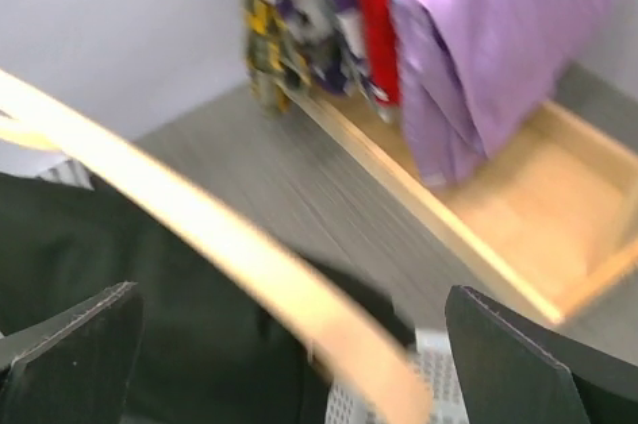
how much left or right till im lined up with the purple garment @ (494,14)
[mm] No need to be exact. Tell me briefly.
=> Approximately 169 millimetres right.
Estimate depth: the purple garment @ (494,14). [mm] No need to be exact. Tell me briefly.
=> Roughly 460 millimetres from the viewpoint.
